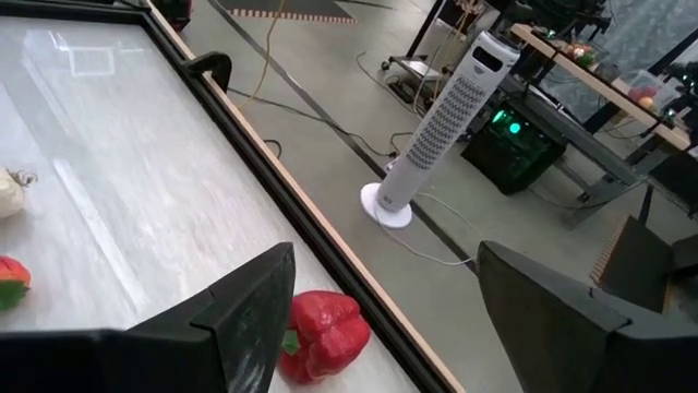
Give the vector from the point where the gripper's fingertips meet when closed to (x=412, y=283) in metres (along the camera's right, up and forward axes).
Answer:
(0.272, -0.384, 1.600)

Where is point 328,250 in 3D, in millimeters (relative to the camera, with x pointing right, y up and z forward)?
(-28, -57, 395)

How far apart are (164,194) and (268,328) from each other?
1.141 ft

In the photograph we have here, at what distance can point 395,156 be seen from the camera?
2.433 metres

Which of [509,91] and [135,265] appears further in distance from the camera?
[509,91]

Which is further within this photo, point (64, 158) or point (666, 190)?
point (666, 190)

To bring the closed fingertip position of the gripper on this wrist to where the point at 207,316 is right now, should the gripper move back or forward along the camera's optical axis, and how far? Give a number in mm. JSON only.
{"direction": "back", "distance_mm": 46}

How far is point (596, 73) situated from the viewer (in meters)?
2.383

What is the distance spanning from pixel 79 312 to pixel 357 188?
1.785 metres

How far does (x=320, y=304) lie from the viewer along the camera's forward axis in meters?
0.291

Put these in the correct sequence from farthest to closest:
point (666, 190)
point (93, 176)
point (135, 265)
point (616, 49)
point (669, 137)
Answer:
point (666, 190), point (616, 49), point (669, 137), point (93, 176), point (135, 265)

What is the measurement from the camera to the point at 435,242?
198.2cm

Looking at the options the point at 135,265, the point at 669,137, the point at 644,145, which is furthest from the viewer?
the point at 644,145

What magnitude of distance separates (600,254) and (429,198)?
4.911 ft

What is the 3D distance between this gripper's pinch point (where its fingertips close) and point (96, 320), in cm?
27.8

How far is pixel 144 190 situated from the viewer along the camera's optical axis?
14.63 inches

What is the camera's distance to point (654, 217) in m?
3.608

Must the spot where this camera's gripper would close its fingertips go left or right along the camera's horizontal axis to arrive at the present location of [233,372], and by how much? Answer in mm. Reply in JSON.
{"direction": "left", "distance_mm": 33}

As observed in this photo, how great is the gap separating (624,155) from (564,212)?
0.706 m

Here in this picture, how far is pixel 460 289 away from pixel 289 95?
1.661 m

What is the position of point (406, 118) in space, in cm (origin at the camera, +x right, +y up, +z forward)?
(42.8, 66.1, 291.0)

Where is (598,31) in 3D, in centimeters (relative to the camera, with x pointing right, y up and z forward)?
(212.7, 146.5, 306.9)

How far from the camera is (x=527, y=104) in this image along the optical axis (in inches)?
99.06

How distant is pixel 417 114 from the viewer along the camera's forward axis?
306.4 cm

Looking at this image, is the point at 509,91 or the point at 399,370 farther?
the point at 509,91

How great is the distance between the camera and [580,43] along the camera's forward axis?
2.594 metres

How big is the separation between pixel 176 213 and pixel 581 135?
109.86 inches
